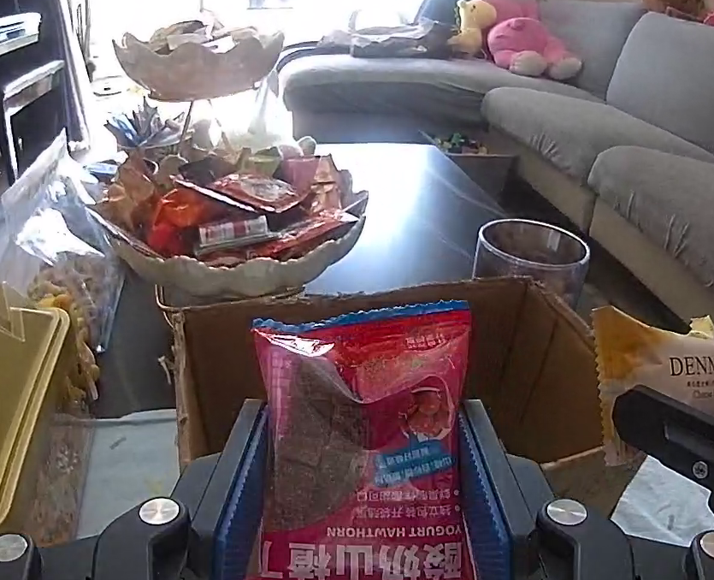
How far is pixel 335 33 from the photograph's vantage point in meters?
2.107

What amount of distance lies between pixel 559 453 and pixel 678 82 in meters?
1.803

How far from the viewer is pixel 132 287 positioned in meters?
0.577

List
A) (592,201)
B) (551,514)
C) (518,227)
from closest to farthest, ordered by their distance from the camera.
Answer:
(551,514) → (518,227) → (592,201)

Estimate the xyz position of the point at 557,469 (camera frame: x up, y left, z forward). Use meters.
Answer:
(-0.079, -0.088, 0.210)

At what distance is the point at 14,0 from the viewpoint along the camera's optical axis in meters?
1.888

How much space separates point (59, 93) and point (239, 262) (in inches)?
87.29

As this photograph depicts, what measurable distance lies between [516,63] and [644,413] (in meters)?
2.231

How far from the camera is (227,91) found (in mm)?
508

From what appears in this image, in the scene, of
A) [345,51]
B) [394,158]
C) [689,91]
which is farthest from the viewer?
[345,51]

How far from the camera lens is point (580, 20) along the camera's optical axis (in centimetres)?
208.8

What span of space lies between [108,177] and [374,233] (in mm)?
360

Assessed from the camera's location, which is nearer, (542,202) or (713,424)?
(713,424)

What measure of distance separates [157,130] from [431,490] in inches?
33.54

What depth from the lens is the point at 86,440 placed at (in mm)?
366

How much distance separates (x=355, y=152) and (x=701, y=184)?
2.553 feet

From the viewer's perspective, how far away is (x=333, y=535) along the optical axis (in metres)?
0.102

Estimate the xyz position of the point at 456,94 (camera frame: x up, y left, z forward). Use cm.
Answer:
(71.5, -36.3, 181.4)

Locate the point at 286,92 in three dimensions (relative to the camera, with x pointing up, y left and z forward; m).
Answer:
(0.713, 0.255, 1.805)

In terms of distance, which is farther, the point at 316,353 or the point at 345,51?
the point at 345,51

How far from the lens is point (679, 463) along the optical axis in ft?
0.387

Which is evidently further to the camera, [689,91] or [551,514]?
[689,91]

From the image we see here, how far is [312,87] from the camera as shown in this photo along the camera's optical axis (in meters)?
1.788
